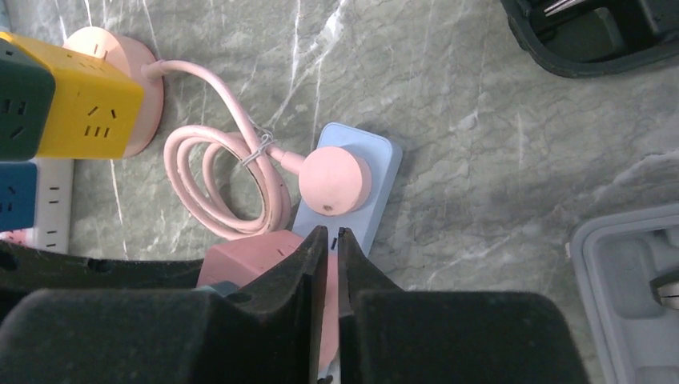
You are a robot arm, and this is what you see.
If something were placed exactly halfway between the round plug at (x=335, y=181) and the yellow cube at (x=87, y=105), would it appear to the left of the round plug at (x=335, y=181)?
Yes
If this photo were rotated 90 degrees counterclockwise, would the yellow cube at (x=87, y=105) end up below or above the round plug at (x=335, y=181)?
Below
With y pointing up, when moving the mouse from the yellow cube at (x=87, y=105) to the round plug at (x=335, y=181), is the vertical offset negative or positive?
Negative
